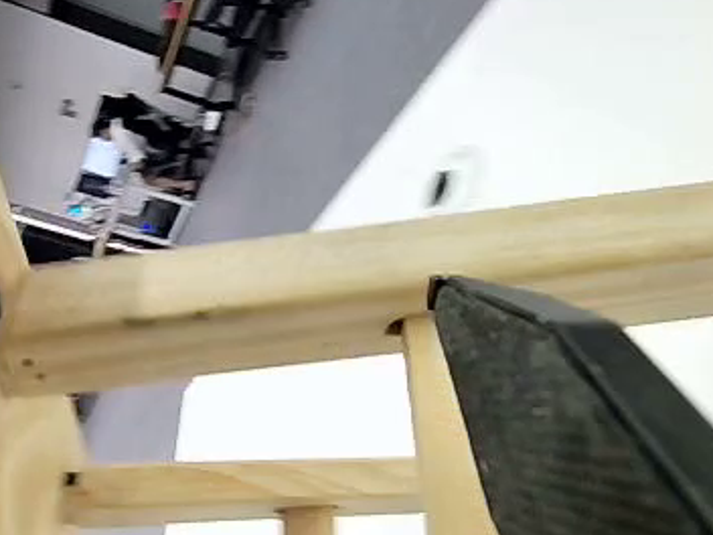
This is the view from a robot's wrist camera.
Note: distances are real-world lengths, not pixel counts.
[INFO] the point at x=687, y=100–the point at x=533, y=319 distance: 303 mm
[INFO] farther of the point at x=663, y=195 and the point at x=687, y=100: the point at x=687, y=100
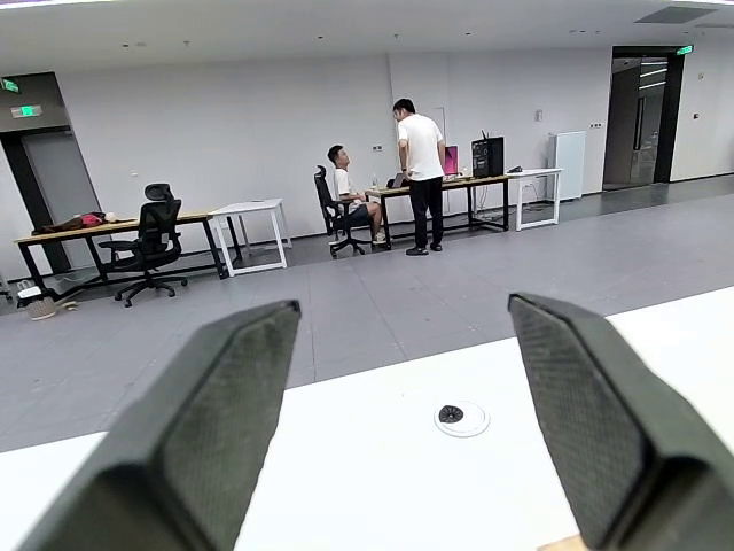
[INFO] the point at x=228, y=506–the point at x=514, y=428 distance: 357 mm
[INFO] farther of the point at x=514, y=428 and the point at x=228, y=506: the point at x=514, y=428
